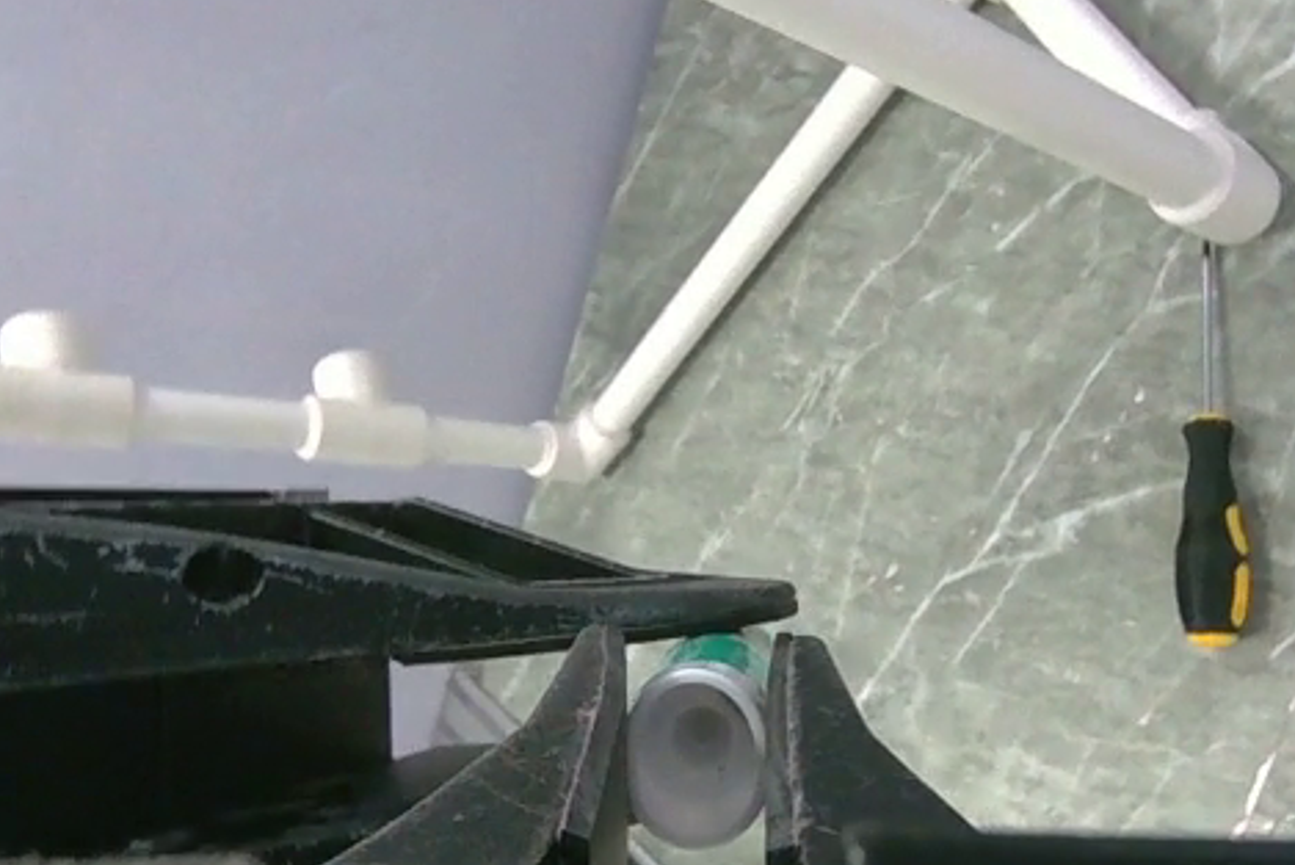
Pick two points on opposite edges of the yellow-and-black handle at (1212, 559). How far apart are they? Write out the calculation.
True span ≈ 8.5 cm
Edge pixels: (1212, 413), (1212, 645)
Apparent span = 645 − 413 = 232 px
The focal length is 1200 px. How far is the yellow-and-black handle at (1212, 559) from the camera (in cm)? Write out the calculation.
Depth = focal length × true span ÷ apparent span = 1200 × 8.5 ÷ 232 = 44.0 cm
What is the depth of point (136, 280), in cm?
62.4
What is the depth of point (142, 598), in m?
0.146
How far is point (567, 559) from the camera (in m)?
0.202
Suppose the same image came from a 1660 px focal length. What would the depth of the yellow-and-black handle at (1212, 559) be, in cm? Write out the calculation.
Depth = focal length × true span ÷ apparent span = 1660 × 8.5 ÷ 232 = 60.8 cm
